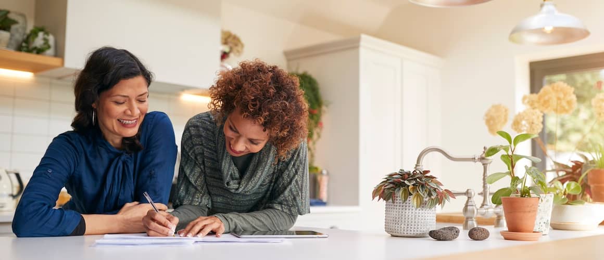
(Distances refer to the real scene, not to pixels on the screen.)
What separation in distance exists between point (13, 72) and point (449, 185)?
3316 millimetres

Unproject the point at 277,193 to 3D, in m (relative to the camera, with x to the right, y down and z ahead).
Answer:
(-0.07, 0.19, 1.79)

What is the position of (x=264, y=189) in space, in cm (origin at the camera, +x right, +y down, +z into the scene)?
(-12, 19, 182)

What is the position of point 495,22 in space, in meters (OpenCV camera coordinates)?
(1.49, -0.83, 4.49)

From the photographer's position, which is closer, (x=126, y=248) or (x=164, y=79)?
(x=126, y=248)

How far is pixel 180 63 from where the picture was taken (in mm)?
3494

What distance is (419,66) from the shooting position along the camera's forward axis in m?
4.73

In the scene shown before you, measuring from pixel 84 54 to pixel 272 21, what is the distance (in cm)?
181

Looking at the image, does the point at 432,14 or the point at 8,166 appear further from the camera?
the point at 432,14

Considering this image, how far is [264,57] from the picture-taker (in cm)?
449

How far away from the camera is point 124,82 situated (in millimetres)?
1799

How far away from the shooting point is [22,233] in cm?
149

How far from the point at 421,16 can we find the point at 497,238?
360cm

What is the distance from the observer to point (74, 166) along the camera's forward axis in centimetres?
175

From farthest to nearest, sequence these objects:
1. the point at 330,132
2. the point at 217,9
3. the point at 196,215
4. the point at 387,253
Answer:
the point at 330,132, the point at 217,9, the point at 196,215, the point at 387,253

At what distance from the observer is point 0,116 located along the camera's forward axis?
3.14 meters

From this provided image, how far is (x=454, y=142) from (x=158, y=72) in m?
2.54

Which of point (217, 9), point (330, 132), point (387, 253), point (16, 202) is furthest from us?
point (330, 132)

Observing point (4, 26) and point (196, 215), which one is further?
point (4, 26)

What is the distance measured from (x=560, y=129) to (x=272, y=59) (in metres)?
2.25

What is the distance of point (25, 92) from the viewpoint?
3.23 meters

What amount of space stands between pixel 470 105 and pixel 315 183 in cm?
142

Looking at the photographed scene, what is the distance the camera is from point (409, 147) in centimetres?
462
